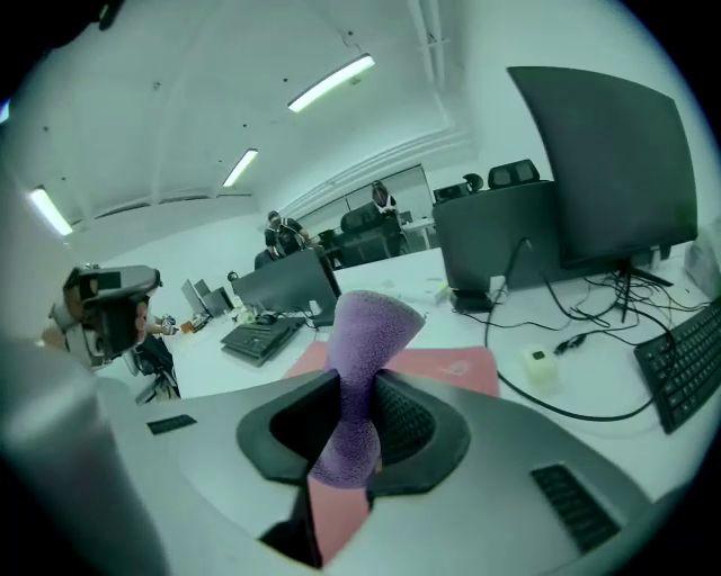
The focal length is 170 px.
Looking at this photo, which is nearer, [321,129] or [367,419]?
[367,419]

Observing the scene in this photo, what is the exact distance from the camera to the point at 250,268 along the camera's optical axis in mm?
3982

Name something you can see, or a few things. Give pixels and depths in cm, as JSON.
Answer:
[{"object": "cloth", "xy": [363, 371], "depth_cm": 9.4}]

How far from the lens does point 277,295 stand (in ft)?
2.511

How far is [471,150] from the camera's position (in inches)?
83.34

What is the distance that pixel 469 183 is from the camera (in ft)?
4.223

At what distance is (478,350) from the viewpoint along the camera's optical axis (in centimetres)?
25.8

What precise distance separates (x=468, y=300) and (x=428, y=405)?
35.8cm

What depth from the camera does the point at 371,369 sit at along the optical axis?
9.5 centimetres

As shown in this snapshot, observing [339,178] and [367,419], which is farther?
[339,178]

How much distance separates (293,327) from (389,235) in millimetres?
861

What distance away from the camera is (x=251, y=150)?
2025mm

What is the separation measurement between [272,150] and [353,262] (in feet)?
11.591

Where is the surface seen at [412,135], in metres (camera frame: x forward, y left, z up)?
(2.143, -0.873, 2.401)

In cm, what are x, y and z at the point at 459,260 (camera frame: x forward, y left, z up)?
(37.5, -24.3, 5.9)

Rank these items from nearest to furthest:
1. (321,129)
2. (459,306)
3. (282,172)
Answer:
(459,306) → (321,129) → (282,172)

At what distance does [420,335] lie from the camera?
1.190 feet

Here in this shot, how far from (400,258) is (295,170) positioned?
3.684 meters
